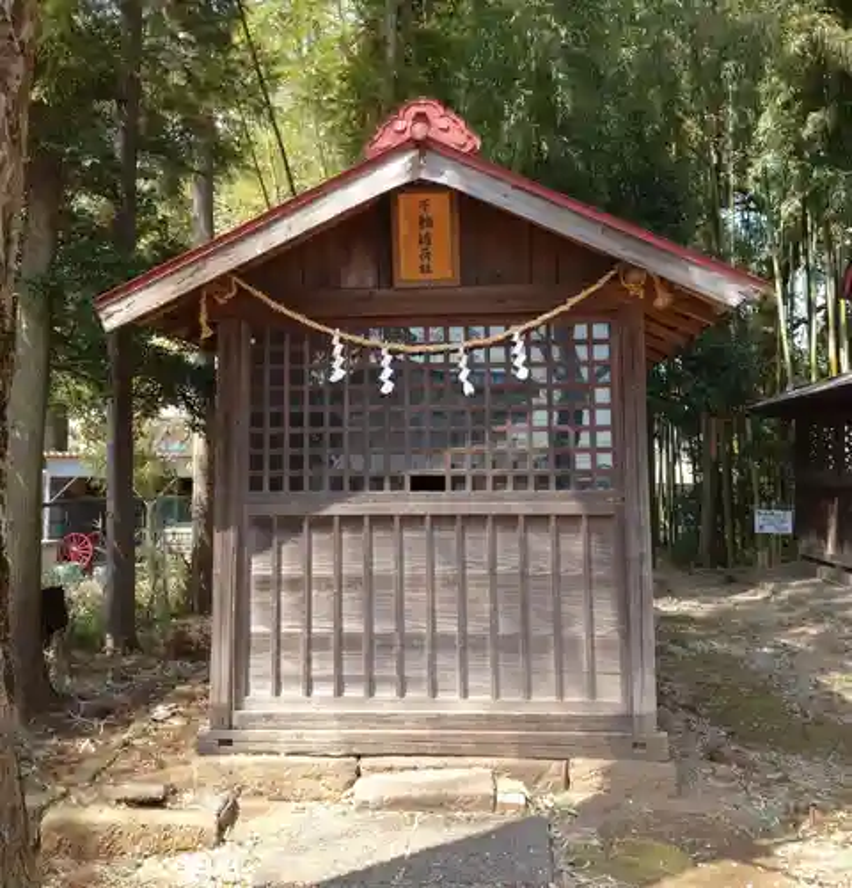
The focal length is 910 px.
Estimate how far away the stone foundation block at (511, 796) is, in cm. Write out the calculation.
Edge pixels: (508, 778), (508, 814)
Real size ≈ 19.3 cm
Size in pixels = 814 − 778 = 36 px
Distance from the camera = focal length × real size ÷ size in pixels = 910 × 19.3 ÷ 36 = 487.9 cm
